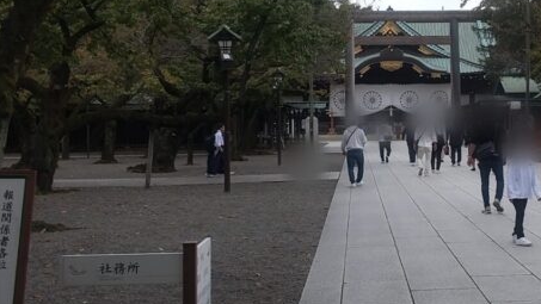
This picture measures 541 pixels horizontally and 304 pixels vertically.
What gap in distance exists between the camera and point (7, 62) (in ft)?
36.0

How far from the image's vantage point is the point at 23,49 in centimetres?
1108

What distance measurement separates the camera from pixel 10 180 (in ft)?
14.8

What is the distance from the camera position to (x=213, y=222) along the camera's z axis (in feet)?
47.7

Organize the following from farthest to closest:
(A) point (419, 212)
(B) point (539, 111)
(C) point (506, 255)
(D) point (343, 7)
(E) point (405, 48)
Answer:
(E) point (405, 48), (D) point (343, 7), (B) point (539, 111), (A) point (419, 212), (C) point (506, 255)

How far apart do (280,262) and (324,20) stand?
71.9 feet

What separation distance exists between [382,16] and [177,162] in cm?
1122

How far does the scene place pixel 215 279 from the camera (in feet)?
30.1

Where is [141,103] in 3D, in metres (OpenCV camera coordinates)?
(-5.11, -1.99, 36.10)

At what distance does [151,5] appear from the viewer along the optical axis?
16.7 meters

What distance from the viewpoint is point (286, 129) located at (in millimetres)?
57617

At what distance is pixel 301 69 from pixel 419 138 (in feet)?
22.3

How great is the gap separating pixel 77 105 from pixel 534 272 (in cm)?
1933

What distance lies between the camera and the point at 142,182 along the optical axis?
989 inches

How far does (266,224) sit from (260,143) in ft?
126

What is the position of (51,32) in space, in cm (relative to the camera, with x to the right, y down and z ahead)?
(-391, -217, 1639)

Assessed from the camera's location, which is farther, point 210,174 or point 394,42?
point 394,42

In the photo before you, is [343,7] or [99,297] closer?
[99,297]

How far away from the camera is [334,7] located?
115 feet

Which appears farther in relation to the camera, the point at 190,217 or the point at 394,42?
the point at 394,42

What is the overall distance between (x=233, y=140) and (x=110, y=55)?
20231mm

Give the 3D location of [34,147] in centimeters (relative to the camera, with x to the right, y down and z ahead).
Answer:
(-503, -12, 1964)

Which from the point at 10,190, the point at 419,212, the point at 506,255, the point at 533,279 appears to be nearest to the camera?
the point at 10,190
